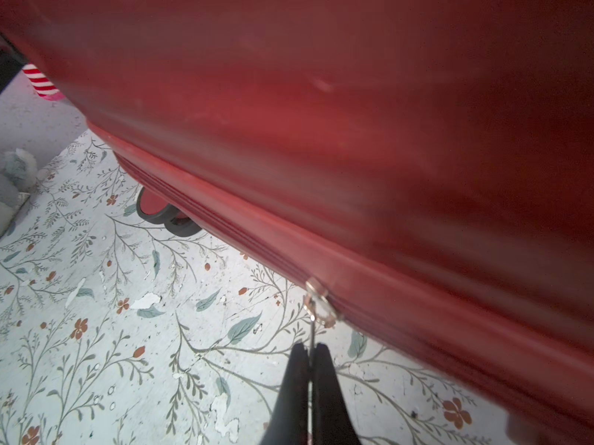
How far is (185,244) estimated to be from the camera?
0.277 m

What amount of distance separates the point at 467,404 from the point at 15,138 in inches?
30.31

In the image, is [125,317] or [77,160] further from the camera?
[77,160]

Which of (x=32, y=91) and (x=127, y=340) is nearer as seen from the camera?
(x=127, y=340)

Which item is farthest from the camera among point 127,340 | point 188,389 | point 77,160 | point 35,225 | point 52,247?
point 77,160

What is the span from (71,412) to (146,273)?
0.113 m

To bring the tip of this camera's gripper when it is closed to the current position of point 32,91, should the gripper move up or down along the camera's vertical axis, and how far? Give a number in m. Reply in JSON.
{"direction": "up", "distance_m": 0.282}

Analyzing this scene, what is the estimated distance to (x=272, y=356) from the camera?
7.61 inches

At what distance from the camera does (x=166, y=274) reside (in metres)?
0.264

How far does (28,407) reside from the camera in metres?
0.231

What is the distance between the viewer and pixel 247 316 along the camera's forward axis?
8.51 inches

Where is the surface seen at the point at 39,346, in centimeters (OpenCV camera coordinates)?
(-25.4, 11.5, 26.2)

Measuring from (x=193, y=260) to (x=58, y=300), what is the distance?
162mm

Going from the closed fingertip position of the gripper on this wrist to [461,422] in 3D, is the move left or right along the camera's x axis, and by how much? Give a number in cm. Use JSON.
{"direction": "right", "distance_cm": 9.1}

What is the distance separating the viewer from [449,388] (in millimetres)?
152

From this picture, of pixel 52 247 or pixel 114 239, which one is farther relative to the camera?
pixel 52 247

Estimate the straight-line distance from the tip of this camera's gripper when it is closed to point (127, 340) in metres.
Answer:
0.219

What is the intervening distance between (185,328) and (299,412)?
7.66 inches

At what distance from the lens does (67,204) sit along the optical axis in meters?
0.382

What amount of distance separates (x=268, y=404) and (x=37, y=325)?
0.272m

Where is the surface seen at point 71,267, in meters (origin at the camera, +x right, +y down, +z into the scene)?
(-0.266, 0.049, 0.310)

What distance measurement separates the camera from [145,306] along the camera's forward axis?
251 millimetres

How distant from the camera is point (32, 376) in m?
0.247

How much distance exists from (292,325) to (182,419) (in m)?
0.100

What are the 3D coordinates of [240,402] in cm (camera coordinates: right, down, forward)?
(-4.0, 12.1, 18.4)

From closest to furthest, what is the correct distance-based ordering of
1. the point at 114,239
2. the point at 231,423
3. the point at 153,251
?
the point at 231,423
the point at 153,251
the point at 114,239

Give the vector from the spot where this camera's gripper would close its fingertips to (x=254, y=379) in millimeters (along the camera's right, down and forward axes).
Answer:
(-37, 59, 93)
